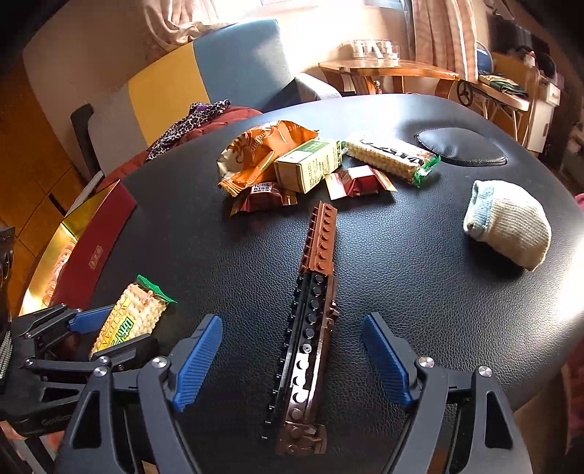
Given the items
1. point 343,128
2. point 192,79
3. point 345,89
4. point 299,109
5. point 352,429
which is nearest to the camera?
point 352,429

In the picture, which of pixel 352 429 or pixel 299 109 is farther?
pixel 299 109

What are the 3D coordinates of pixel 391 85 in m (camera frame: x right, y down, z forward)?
(0.598, -1.016, 0.955)

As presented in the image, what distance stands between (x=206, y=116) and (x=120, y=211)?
50.9 centimetres

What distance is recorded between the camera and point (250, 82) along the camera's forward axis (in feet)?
2.39

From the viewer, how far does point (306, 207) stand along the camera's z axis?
195 millimetres

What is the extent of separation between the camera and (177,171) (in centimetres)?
33.6

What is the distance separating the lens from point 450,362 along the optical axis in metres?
0.09

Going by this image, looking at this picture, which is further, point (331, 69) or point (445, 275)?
point (331, 69)

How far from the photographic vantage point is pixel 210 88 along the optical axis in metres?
0.72

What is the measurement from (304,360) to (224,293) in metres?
0.09

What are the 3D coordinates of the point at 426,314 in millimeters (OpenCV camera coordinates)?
(82, 35, 116)

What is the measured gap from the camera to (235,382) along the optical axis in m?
0.12

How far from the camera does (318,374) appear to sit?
9.1cm

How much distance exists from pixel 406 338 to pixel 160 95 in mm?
1180

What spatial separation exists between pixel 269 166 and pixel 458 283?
18.3cm

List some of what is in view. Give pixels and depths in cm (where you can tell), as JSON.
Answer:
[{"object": "orange snack bag", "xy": [263, 153], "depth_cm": 19.6}, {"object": "rolled sock", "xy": [507, 226]}, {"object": "wafer pack", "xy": [391, 160], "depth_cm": 19.0}, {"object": "small green carton", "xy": [310, 164], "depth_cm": 18.5}]

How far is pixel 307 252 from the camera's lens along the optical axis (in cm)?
14.0
